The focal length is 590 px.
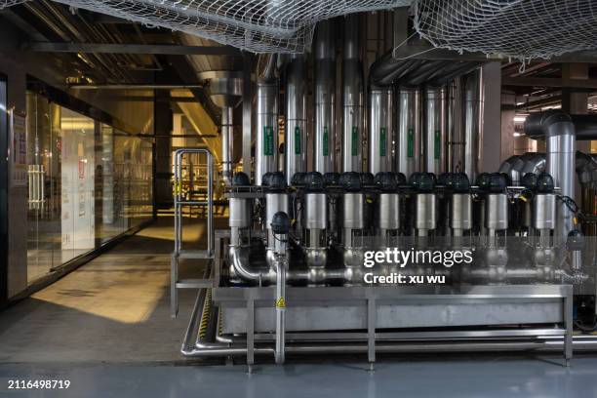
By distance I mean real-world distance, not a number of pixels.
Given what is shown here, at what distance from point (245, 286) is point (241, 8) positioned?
6.87ft

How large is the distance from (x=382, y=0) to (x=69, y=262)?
244 inches

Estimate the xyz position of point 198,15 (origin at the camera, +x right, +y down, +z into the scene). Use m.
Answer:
(-0.55, -1.01, 3.25)

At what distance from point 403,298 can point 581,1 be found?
2151 mm

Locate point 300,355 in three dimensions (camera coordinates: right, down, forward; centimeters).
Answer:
(2, 113, 425)

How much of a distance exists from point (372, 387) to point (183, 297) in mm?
3270

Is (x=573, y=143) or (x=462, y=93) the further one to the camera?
(x=462, y=93)

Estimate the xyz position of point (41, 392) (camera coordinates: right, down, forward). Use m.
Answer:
(-1.53, 1.15, 3.51)

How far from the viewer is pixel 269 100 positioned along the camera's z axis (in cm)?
569

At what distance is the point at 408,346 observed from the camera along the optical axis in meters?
4.05

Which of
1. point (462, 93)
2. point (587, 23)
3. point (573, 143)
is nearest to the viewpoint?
point (587, 23)

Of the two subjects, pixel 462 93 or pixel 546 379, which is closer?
pixel 546 379

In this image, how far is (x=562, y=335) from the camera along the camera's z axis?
13.6 ft

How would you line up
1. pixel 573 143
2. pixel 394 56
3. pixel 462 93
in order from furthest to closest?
pixel 462 93 > pixel 573 143 > pixel 394 56

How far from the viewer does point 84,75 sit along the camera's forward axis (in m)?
7.96

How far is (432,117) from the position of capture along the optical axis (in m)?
5.66

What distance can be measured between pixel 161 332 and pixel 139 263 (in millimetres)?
4070

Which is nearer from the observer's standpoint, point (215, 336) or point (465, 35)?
point (465, 35)

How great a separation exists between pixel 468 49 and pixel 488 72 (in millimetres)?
3249

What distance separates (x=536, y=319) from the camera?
14.0 ft

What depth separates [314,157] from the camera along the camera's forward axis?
223 inches

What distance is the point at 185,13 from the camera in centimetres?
326

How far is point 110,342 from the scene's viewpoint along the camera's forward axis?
181 inches
